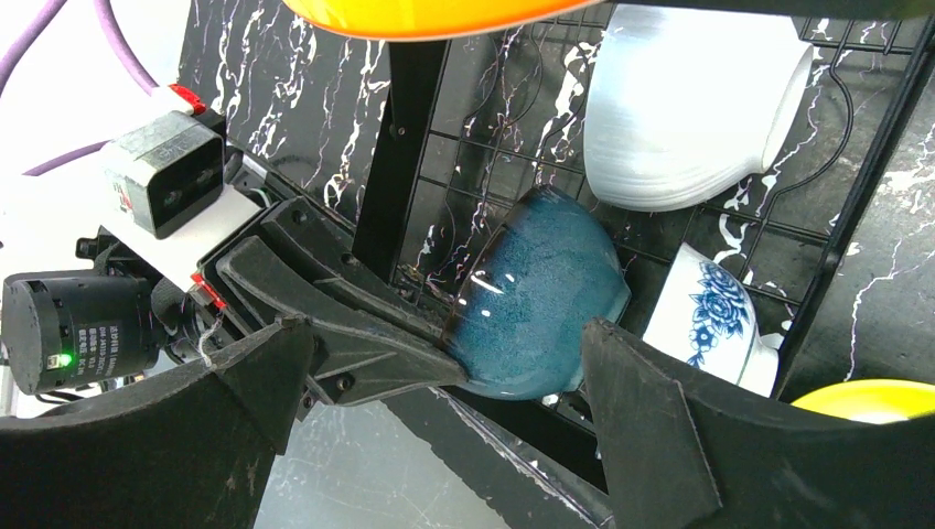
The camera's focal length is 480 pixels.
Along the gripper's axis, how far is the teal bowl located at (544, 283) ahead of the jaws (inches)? About 1.9in.
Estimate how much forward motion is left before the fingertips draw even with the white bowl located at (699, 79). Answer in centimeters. About 8.9cm.
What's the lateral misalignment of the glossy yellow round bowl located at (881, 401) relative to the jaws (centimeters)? Right by 19.2cm.
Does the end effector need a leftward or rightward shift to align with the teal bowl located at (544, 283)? Right.
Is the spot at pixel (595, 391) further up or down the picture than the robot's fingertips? Down.
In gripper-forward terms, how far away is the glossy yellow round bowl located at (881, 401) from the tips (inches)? About 0.2in.
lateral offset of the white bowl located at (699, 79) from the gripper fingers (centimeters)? Right by 9.8cm.
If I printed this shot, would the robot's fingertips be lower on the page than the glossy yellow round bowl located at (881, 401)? No.
